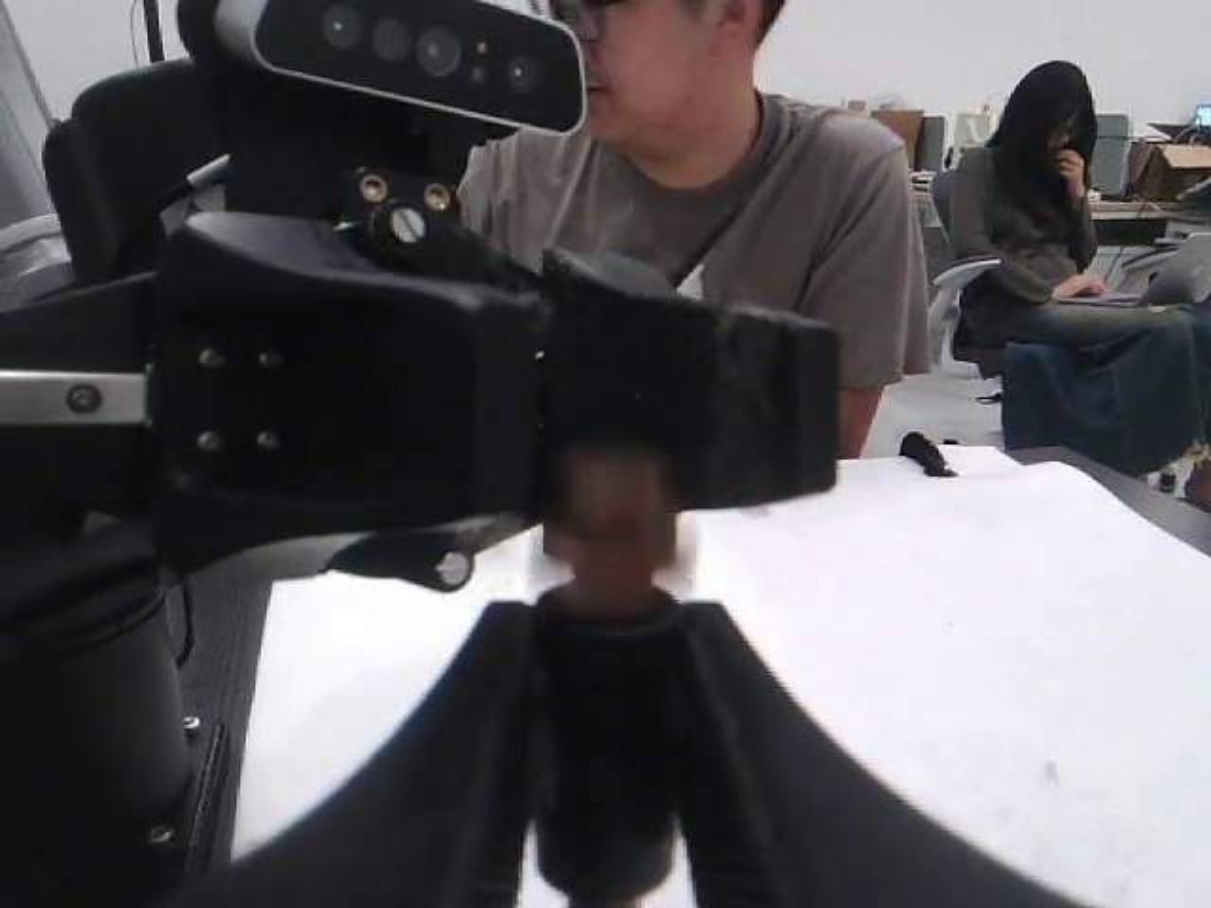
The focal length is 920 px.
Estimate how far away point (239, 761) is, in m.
0.422
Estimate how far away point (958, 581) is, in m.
0.583
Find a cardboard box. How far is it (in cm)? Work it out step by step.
Pixel: (1166, 171)
Opposite edges: (1170, 144), (1170, 199)
Apparent size = 199 - 144 = 55 px
Physical size ≈ 19.7 cm
Distance from the camera = focal length * physical size / apparent size = 920 * 19.7 / 55 = 329.5 cm
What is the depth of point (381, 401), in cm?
10.7
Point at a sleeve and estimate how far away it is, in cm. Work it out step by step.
Pixel: (867, 288)
Opposite edges: (859, 172), (864, 389)
Apparent size = sqrt((864 - 859)^2 + (389 - 172)^2) = 217 px
Physical size ≈ 16.6 cm
Distance from the camera = focal length * physical size / apparent size = 920 * 16.6 / 217 = 70.4 cm
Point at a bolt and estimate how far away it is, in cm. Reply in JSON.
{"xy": [405, 222], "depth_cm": 17.7}
